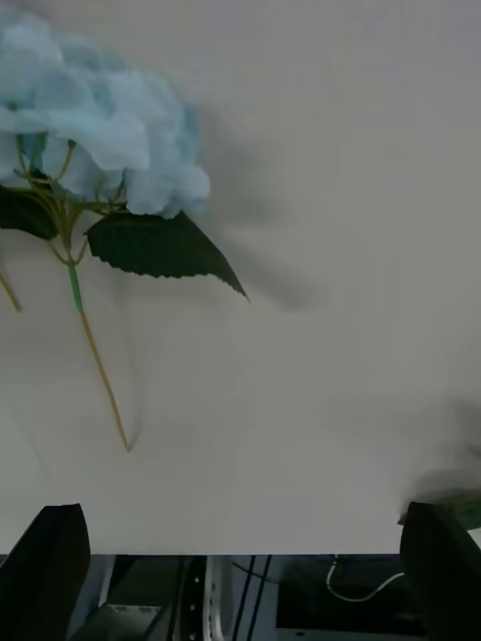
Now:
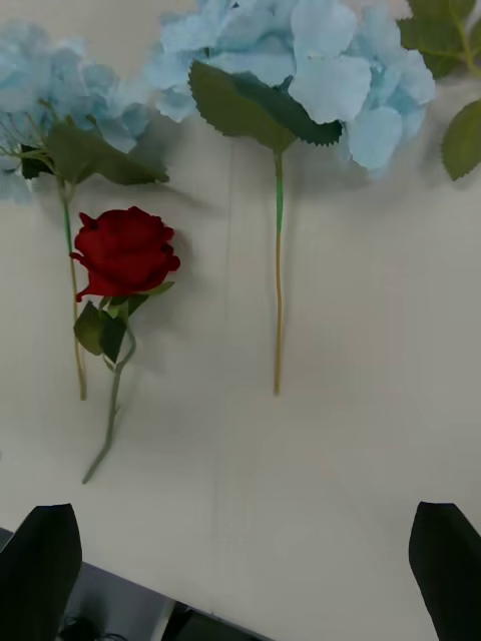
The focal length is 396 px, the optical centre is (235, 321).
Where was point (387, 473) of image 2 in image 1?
[161, 353]
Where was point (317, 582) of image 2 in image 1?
[160, 488]
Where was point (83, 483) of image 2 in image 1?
out of view
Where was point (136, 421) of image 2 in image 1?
out of view
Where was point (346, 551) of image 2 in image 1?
[168, 448]
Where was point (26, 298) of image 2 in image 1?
out of view
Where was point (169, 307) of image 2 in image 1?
out of view
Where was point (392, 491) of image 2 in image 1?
[175, 370]
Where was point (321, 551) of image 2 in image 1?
[148, 457]
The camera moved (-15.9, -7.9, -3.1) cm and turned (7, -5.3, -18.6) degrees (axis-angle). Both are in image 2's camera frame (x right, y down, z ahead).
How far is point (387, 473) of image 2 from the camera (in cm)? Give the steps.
Match in image 1: (161, 353)
Lens distortion: small
Corrected for the turn = (161, 353) rotated by (-7, 5.3, 18.6) degrees = (183, 381)
Shift in x = 183 − 387 = -204 px
Pixels from centre = 183 − 235 = -52 px
Depth = (focal length × move right − pixels from centre × move ahead) ÷ shift = (396 × (-15.9) − (-52) × (-3.1)) ÷ (-204) = (-6296.4 − 161.2) ÷ (-204) = -6457.6 ÷ (-204) = 31.7 cm
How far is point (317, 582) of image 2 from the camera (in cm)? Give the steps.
Match in image 1: (160, 488)
Lens distortion: small
Corrected for the turn = (160, 488) rotated by (-7, 5.3, 18.6) degrees = (135, 515)
Shift in x = 135 − 317 = -182 px
Pixels from centre = 135 − 235 = -100 px
Depth = (focal length × move right − pixels from centre × move ahead) ÷ shift = (396 × (-15.9) − (-100) × (-3.1)) ÷ (-182) = (-6296.4 − 310) ÷ (-182) = -6606.4 ÷ (-182) = 36.3 cm
